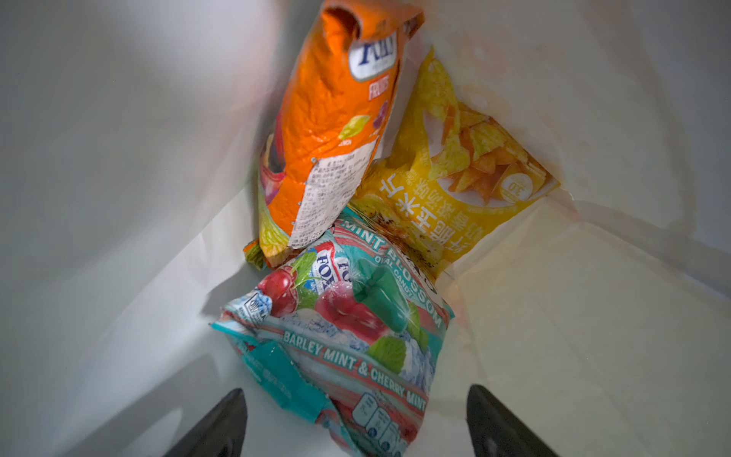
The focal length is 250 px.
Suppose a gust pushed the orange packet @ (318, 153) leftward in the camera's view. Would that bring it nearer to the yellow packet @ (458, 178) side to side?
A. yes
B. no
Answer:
B
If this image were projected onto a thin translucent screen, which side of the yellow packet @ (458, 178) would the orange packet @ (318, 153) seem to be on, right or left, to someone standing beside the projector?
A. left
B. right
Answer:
A
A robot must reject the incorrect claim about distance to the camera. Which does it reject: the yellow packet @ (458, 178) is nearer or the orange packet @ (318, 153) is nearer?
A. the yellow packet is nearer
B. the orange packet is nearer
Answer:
A
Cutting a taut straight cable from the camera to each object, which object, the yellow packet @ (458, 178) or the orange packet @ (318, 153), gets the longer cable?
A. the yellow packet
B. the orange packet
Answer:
A
